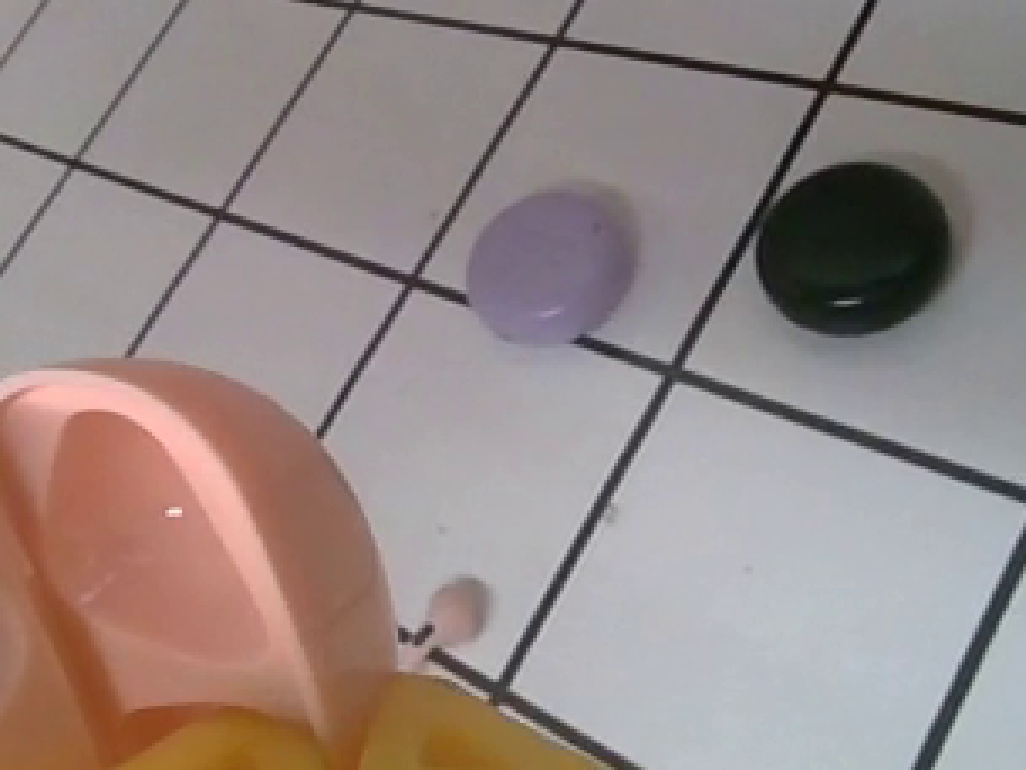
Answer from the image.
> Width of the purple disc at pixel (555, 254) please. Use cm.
4.9 cm
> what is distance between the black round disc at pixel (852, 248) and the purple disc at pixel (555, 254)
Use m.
0.085 m
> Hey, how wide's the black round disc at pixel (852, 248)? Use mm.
47 mm
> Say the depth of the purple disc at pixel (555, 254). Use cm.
39.4 cm
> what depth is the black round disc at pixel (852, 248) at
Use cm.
34.4 cm
